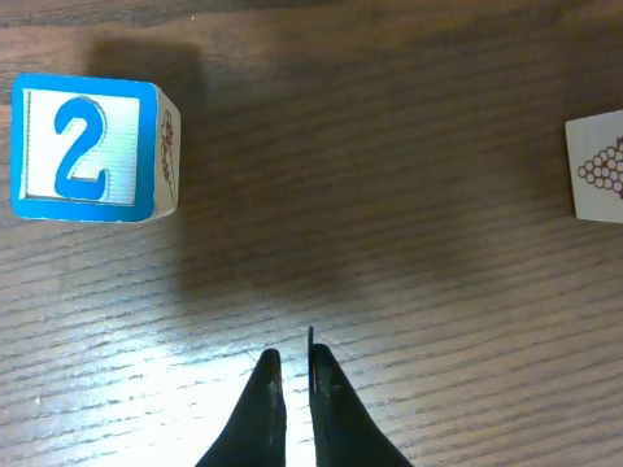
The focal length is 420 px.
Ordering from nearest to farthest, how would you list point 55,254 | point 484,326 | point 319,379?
point 319,379, point 55,254, point 484,326

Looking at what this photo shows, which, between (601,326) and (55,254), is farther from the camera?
(601,326)

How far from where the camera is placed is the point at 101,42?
11.0cm

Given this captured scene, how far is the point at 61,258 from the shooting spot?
0.114 metres

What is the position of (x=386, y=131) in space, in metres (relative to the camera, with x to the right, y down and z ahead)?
(0.022, -0.030, 0.124)

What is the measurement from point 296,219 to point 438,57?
0.206 ft

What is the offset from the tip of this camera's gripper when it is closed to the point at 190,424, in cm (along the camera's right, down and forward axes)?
(-3.0, 2.3, 2.8)

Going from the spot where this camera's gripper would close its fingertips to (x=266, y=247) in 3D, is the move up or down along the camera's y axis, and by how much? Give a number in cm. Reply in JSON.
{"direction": "up", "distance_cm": 3.0}

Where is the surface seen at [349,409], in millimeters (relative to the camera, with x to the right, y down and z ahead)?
(6, 28, 67)

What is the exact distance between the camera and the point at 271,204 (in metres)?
0.121

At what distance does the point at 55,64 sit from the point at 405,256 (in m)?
0.112

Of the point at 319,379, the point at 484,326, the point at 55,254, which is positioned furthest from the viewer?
the point at 484,326

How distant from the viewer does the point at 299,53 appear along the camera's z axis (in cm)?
11.8

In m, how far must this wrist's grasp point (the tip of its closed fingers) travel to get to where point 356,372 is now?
0.040

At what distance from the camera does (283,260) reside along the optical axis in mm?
123

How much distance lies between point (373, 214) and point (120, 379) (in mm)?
88

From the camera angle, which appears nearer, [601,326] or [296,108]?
[296,108]

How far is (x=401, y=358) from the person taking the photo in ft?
0.429

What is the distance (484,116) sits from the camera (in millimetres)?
128

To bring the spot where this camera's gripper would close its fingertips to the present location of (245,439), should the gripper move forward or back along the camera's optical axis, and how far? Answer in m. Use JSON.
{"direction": "back", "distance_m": 0.037}

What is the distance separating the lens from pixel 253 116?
118mm

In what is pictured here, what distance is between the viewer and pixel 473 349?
0.134 metres

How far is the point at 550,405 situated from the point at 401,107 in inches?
4.21

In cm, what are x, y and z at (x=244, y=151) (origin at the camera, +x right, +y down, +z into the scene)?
(-1.9, -2.3, 11.8)

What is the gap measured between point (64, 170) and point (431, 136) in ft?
0.320

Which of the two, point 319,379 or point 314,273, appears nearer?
point 319,379

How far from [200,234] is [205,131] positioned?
29 mm
